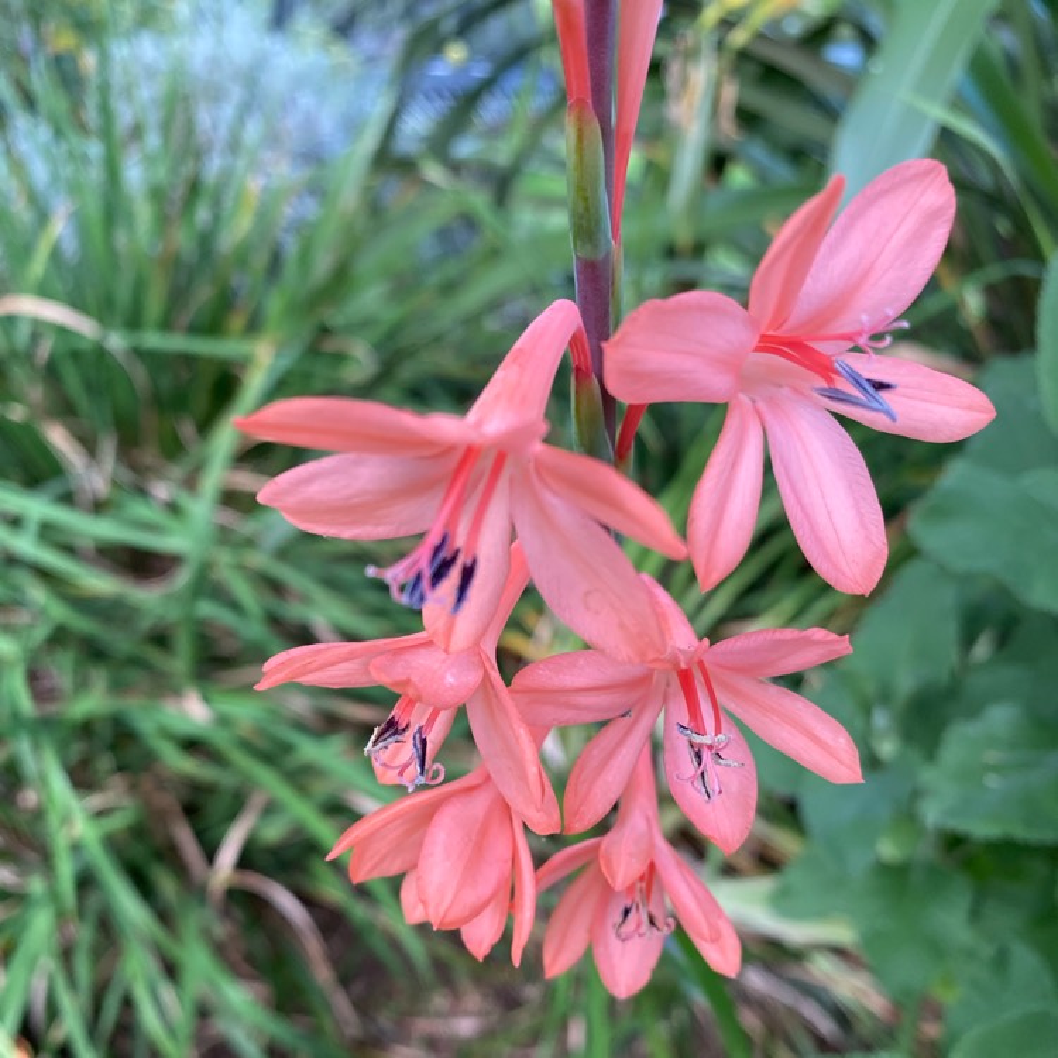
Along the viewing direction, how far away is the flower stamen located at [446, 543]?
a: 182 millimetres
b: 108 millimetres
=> a: 182 millimetres
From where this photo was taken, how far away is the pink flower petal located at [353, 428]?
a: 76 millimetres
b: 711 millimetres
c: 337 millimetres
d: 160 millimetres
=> d: 160 millimetres
